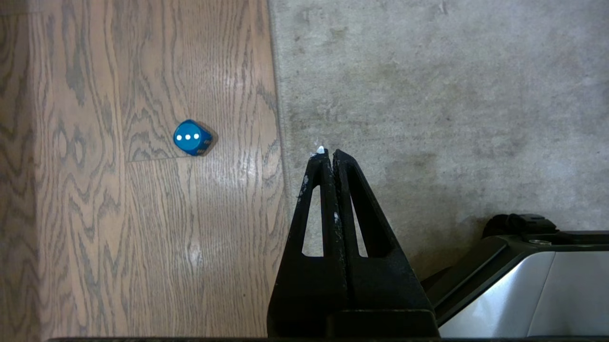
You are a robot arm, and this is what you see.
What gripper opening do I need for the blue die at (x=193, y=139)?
5.9 cm
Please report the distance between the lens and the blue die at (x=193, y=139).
51.6 cm
